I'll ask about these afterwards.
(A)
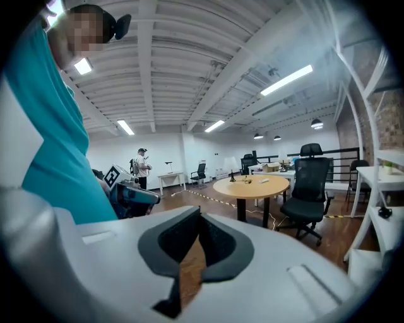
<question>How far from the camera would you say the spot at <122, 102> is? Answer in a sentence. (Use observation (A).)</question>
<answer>Its depth is about 2.04 meters.</answer>
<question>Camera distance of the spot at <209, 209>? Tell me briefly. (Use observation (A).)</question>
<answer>Depth: 1.92 meters.</answer>
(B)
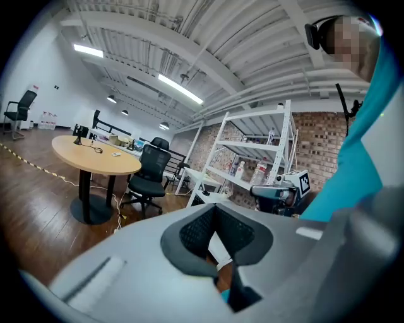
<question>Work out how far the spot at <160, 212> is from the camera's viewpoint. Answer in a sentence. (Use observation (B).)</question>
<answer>It's 1.26 meters away.</answer>
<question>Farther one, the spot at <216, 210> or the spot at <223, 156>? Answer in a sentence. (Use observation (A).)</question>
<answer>That's the spot at <223, 156>.</answer>
